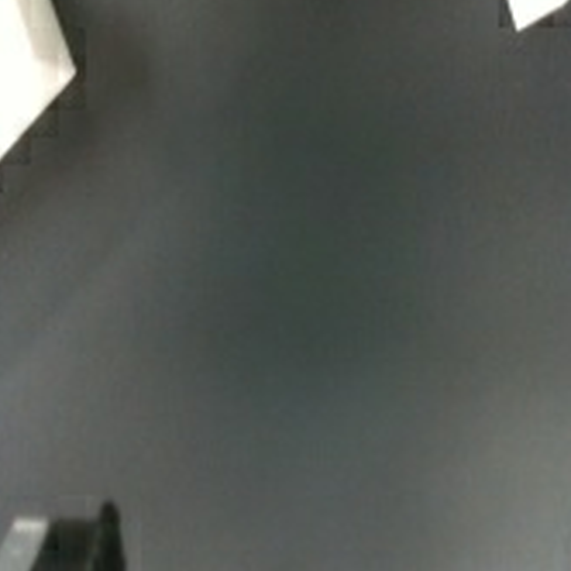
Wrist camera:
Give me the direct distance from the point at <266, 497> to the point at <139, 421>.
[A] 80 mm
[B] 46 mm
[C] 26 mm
[B] 46 mm
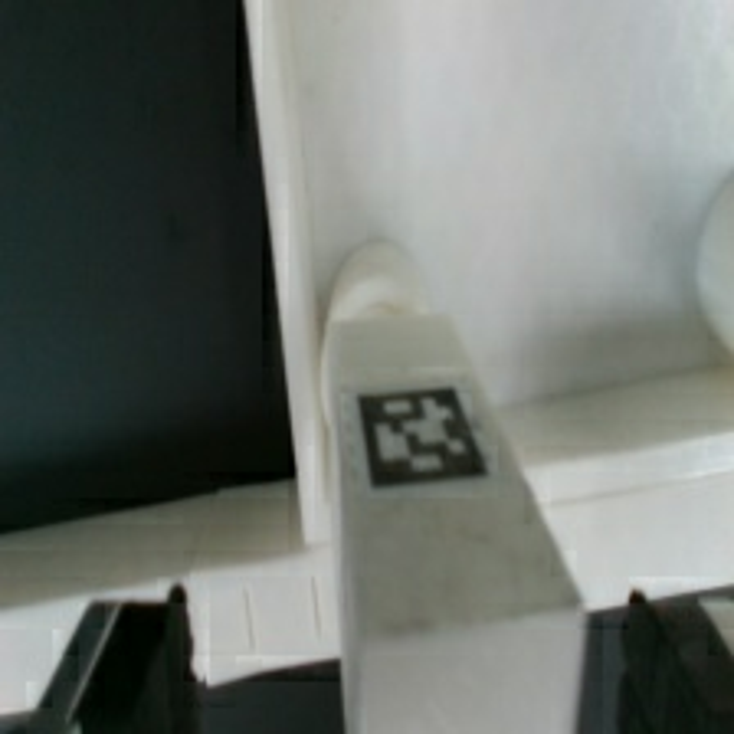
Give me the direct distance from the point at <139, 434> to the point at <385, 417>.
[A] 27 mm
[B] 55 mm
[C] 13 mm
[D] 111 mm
[D] 111 mm
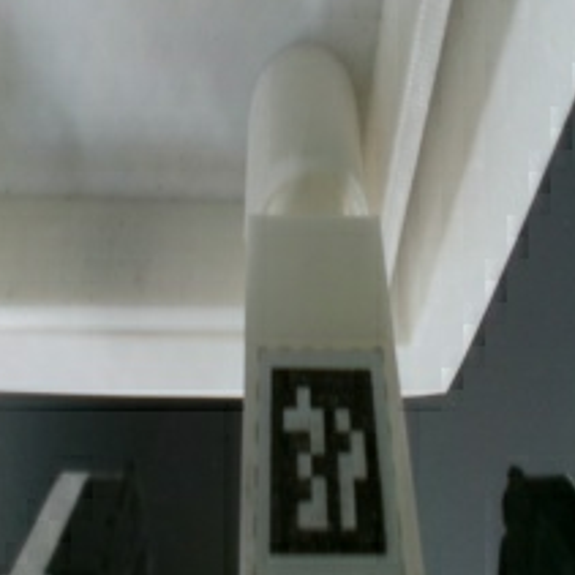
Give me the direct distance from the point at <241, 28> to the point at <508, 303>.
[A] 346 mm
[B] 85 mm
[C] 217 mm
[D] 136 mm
[D] 136 mm
